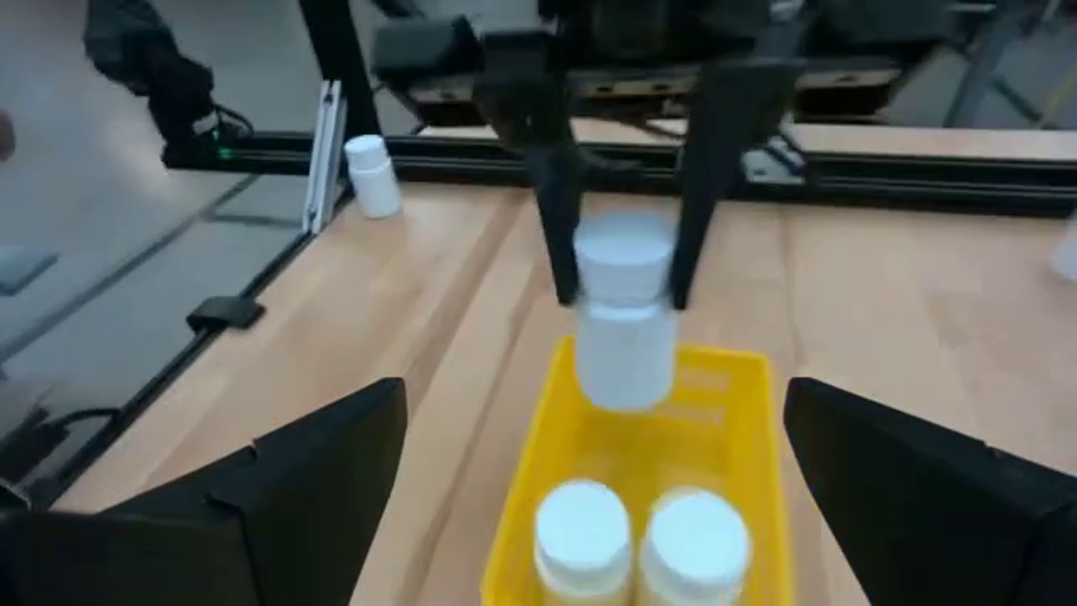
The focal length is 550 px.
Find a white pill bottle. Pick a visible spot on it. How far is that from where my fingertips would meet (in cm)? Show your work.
Where the fingertips would meet: at (593, 398), depth ~ 10.9 cm
White pill bottle: at (625, 329), depth ~ 18.2 cm
Ahead = object depth - fingertip depth = 18.2 - 10.9 = 7.3 cm
Right of the fingertips ~ 1.8 cm
Down from the fingertips ~ -1.1 cm
Straight-line distance = sqrt(ahead**2 + right**2 + down**2) = sqrt(7.3**2 + 1.8**2 + (-1.1)**2) = 7.6 cm
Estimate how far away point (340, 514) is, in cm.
8.0
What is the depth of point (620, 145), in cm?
57.6
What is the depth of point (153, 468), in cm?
32.7
